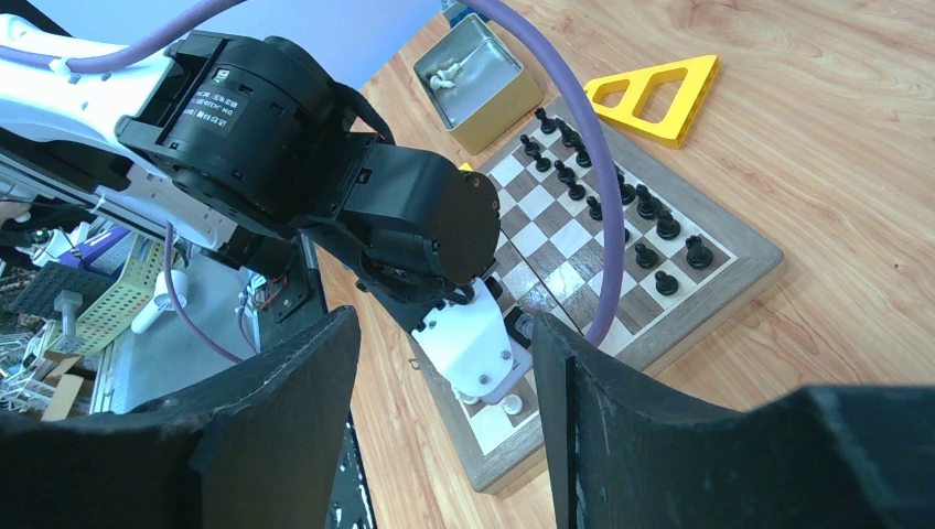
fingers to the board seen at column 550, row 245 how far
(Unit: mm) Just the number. 297
